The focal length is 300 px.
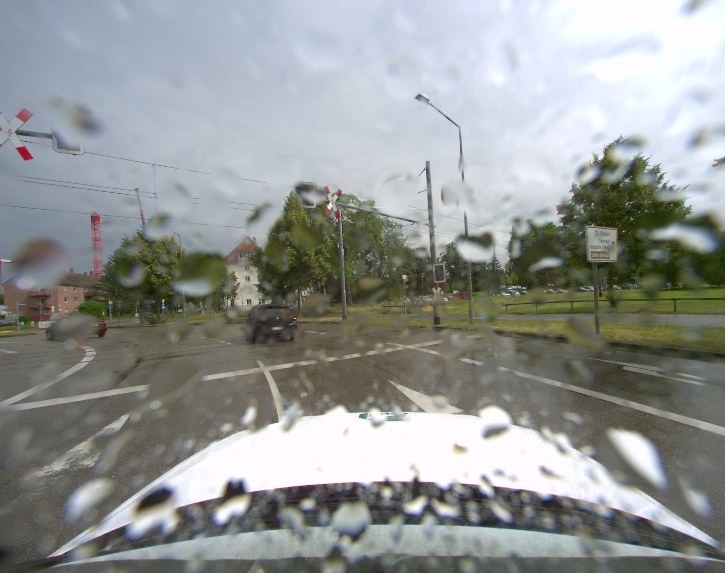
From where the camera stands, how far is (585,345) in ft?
27.7

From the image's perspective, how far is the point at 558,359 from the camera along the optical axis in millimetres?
6535

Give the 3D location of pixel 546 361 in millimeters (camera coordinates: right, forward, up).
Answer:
(4028, 6341, -1601)

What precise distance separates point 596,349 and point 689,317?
7880 mm

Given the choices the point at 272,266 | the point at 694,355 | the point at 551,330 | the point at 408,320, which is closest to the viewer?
the point at 694,355

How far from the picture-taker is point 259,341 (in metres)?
11.5

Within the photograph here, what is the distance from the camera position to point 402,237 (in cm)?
4511

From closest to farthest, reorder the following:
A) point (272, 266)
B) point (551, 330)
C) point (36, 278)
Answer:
point (551, 330)
point (272, 266)
point (36, 278)

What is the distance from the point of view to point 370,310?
3432 cm

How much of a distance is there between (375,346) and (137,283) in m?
33.9

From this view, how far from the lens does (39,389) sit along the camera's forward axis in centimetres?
650

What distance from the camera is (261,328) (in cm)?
1155

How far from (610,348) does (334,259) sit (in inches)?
1027

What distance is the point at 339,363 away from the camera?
7.34 metres

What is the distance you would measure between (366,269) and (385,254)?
16.2ft

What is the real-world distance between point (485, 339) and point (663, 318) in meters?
8.47

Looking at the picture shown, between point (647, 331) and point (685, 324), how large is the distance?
208 centimetres

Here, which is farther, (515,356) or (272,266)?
(272,266)

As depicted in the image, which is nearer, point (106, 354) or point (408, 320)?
point (106, 354)

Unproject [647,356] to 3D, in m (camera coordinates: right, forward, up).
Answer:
(6.21, 6.21, -1.51)

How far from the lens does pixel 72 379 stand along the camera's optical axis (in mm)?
7380

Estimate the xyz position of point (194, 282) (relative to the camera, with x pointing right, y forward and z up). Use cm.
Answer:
(-2008, 3781, 42)

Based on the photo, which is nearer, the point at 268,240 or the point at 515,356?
the point at 515,356
